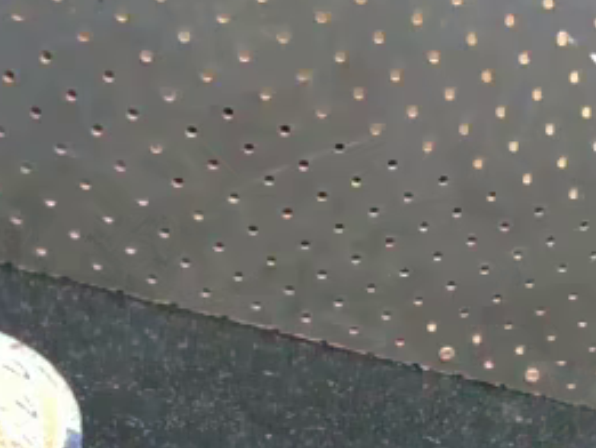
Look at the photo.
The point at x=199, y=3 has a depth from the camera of 31 cm.
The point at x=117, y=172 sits 34 cm from the camera.
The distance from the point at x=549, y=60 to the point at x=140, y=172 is 19 cm.
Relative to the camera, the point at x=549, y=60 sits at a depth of 32 cm.
